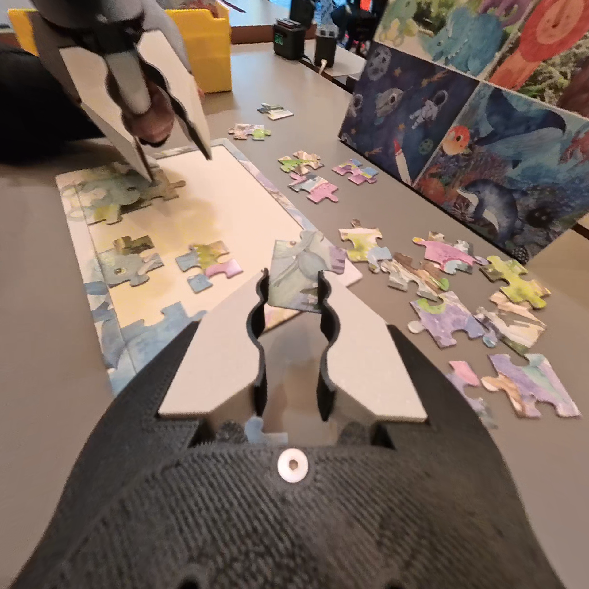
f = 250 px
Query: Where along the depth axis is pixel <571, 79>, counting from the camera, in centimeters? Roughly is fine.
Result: I'd estimate 20 centimeters.
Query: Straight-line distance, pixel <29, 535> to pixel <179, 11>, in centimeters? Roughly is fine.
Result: It's about 58 centimeters.
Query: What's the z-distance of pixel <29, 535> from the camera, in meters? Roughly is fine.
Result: 0.13 meters, roughly.
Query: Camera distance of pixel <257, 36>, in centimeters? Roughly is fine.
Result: About 65 centimeters from the camera.
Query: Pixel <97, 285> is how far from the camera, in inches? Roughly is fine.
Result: It's roughly 8 inches from the lens.
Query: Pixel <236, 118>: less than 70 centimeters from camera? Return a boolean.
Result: true
